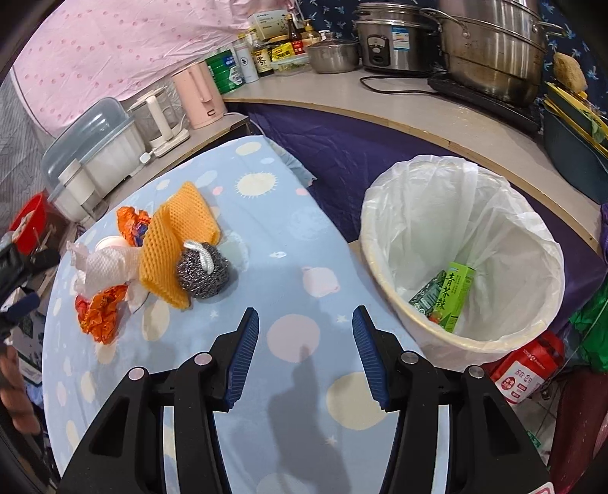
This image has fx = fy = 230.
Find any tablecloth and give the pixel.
(288, 243)
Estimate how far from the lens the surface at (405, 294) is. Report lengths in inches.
15.4 inches.
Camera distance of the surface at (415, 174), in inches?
10.6 inches.
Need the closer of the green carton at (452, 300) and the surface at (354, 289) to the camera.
The surface at (354, 289).
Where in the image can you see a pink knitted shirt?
No pink knitted shirt in view.
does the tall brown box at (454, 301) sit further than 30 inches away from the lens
Not in this picture.
